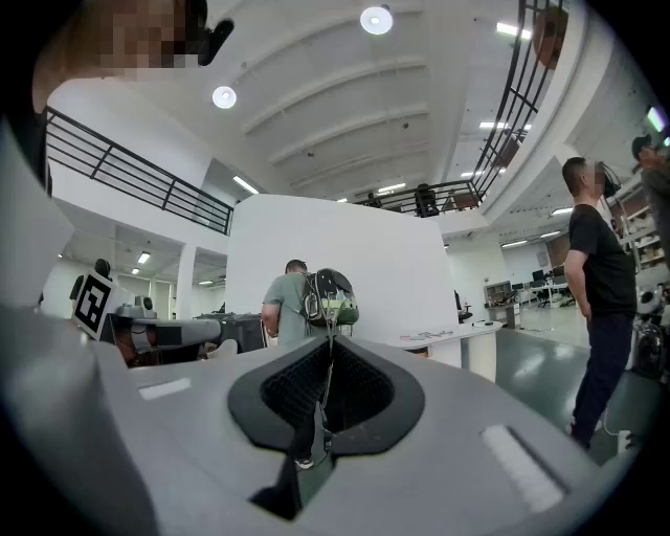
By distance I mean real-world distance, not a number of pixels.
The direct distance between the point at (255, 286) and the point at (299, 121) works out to 5.0 metres.
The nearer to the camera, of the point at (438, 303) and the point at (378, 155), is the point at (438, 303).
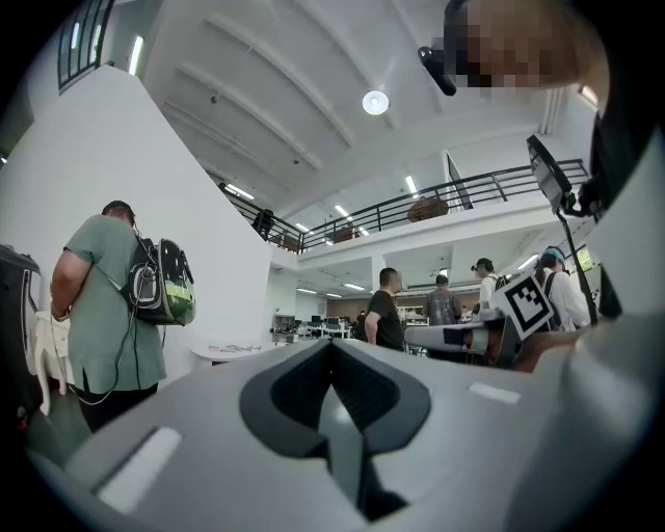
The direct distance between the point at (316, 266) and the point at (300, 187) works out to 3.7 metres.
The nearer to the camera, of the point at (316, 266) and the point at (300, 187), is the point at (316, 266).
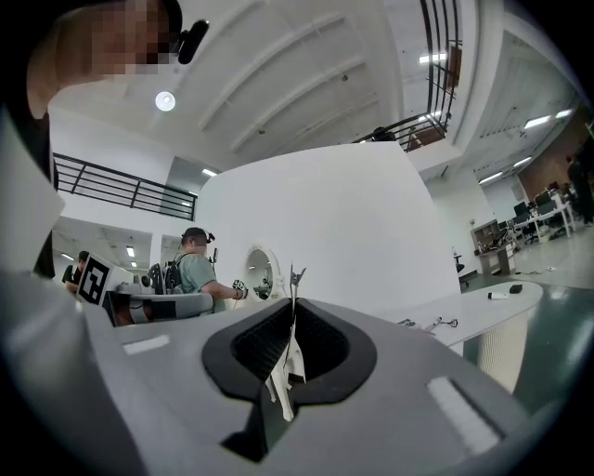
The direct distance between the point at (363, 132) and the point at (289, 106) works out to 3.3 metres.
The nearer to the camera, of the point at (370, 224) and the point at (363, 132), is the point at (370, 224).
